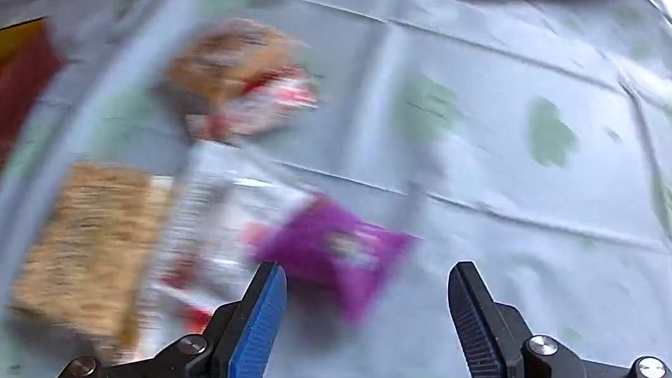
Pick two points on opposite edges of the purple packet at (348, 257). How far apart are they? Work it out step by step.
True size ≈ 5.3 cm
Endpoints: (291, 220), (385, 281)
Size in pixels = √((385 - 291)² + (281 - 220)²) = 112 px
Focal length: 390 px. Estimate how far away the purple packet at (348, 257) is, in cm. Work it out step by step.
Depth = focal length · true size / size in pixels = 390 · 5.3 / 112 = 18.5 cm
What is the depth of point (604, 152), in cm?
26.6
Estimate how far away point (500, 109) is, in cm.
28.0
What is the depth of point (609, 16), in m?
0.59
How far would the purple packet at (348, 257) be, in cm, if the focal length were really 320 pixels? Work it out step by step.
Depth = focal length · true size / size in pixels = 320 · 5.3 / 112 = 15.1 cm
